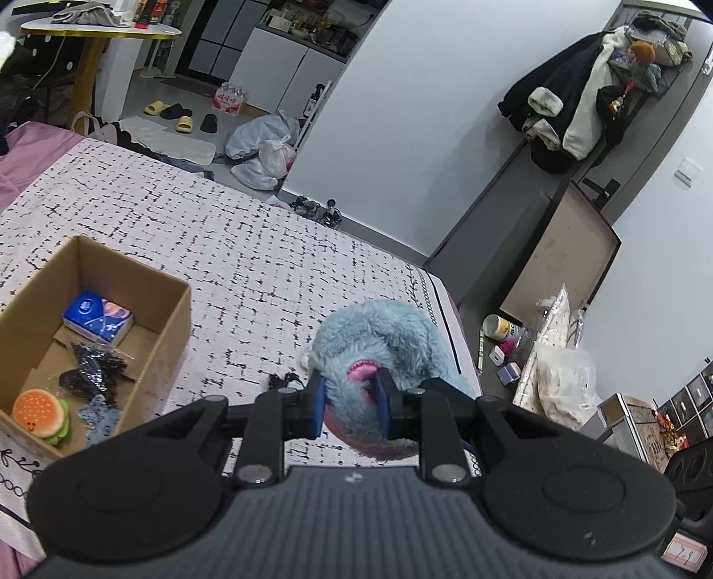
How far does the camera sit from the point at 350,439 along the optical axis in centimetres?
15.1

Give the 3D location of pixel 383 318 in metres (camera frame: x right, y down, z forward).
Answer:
(0.015, 0.010, 0.160)

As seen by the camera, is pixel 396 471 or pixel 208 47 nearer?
pixel 396 471

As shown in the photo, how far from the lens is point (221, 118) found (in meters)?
2.020

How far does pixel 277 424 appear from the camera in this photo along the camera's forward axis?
0.265ft

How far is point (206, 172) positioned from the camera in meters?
1.463

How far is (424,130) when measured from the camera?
1.397 m

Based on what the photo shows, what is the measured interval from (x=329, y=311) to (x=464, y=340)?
0.299 meters

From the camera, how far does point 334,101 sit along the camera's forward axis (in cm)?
130.4

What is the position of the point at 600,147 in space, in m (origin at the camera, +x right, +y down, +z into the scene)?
(0.967, -0.586, 0.924)

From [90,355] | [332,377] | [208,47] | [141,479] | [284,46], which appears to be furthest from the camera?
[208,47]

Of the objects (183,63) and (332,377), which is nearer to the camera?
(332,377)

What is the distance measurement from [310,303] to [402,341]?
1.243 feet

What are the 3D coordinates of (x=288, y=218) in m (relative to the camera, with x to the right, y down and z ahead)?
(-0.131, -0.163, 0.660)

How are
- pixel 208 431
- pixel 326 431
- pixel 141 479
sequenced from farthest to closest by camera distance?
pixel 326 431 → pixel 208 431 → pixel 141 479

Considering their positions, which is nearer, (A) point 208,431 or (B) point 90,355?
(A) point 208,431

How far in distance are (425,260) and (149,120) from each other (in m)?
1.906

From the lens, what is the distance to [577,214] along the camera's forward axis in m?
0.746

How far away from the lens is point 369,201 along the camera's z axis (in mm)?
1660

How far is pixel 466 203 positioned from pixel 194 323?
5.261 feet

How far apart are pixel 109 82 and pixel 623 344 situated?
2.382 metres

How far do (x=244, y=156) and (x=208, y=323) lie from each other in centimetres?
145.3

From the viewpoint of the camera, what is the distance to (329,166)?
1.525m
